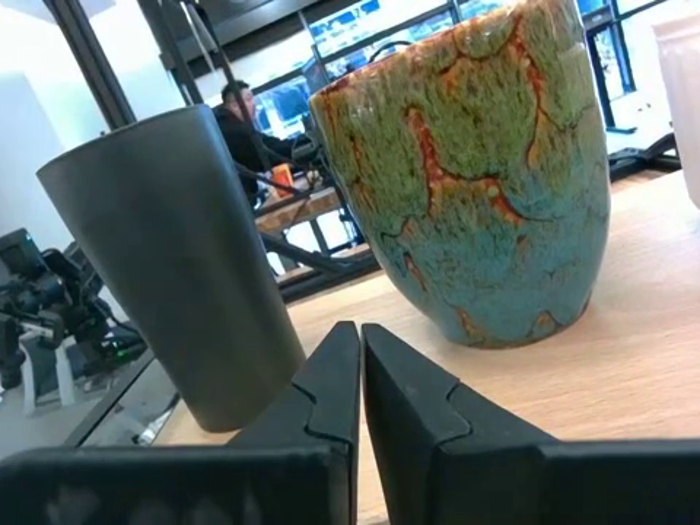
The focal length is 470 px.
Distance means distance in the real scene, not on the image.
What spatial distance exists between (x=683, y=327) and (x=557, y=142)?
7.5 centimetres

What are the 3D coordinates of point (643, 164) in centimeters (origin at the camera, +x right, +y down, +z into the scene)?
(44.7, -15.0, 74.7)

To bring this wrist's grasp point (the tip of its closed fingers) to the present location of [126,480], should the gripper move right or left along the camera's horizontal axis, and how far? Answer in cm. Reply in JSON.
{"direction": "left", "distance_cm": 2.1}

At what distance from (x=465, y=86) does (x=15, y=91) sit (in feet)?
15.12

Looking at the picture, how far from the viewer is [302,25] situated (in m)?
4.55

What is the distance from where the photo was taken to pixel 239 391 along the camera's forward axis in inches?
8.00

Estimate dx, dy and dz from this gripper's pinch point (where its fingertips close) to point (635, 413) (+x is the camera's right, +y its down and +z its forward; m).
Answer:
(0.075, 0.024, 0.028)

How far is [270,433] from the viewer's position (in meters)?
0.06

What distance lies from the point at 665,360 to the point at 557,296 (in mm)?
37

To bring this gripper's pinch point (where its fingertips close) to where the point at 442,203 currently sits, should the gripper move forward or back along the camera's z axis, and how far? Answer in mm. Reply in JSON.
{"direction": "forward", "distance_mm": 52}

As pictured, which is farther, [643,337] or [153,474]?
[643,337]

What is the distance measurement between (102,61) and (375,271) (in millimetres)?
527

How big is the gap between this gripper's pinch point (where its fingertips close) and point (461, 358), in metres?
0.10

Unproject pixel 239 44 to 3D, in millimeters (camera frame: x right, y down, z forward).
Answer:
(-1076, -2126, 4588)

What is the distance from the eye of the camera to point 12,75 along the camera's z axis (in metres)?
3.61

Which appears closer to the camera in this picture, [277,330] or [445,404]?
[445,404]

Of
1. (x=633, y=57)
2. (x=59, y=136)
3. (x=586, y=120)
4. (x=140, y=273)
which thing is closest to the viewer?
(x=586, y=120)

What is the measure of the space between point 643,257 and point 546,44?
0.12 m

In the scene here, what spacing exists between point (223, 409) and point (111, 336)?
768 millimetres

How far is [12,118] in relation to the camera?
3.68 m

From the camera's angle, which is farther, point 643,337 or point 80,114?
point 80,114

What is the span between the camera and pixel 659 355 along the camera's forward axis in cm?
15.4

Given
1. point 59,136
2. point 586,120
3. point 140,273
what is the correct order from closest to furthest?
point 586,120 < point 140,273 < point 59,136

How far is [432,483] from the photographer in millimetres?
65

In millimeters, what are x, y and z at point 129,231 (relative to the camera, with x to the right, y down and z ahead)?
(-83, -12, 174)

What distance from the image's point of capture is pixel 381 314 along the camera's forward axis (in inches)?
10.21

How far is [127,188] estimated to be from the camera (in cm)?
16.9
